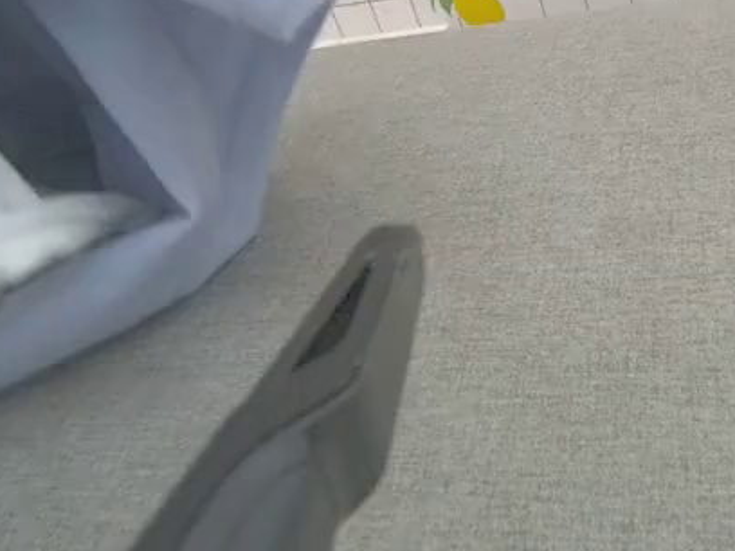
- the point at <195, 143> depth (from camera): 26.1cm
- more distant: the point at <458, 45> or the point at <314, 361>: the point at <458, 45>
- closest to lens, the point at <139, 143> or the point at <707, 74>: the point at <139, 143>
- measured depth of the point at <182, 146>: 25.8cm
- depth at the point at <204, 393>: 27.2cm
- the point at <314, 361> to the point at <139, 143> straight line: 17.7cm
